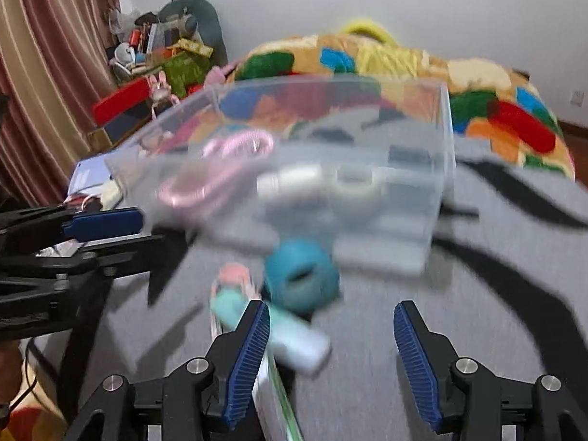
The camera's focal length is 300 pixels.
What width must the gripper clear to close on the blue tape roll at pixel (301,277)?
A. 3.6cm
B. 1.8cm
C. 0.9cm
A. 3.6cm
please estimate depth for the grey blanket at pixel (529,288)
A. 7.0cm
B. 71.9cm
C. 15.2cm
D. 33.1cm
C. 15.2cm
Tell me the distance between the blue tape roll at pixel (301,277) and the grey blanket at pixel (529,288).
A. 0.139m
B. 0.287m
A. 0.139m
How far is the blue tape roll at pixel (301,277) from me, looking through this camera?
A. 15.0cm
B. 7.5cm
A. 15.0cm
